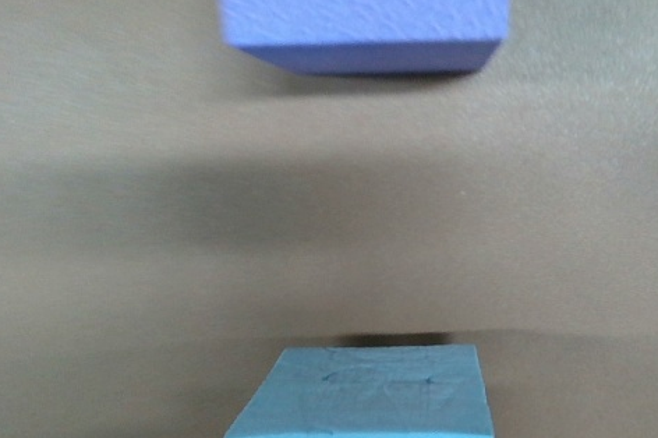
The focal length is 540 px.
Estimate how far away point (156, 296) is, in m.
0.187
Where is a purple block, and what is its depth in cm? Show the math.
Position in the image: (360, 4)
Opposite edges: (220, 12), (509, 12)
Size in the image = 509 − 220 = 289 px
True size ≈ 5.7 cm
Distance from the camera = focal length × true size / size in the image = 540 × 5.7 / 289 = 10.7 cm
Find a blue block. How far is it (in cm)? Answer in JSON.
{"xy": [360, 423], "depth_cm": 12.3}
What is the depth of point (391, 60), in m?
0.133
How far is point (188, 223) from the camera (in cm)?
18.0
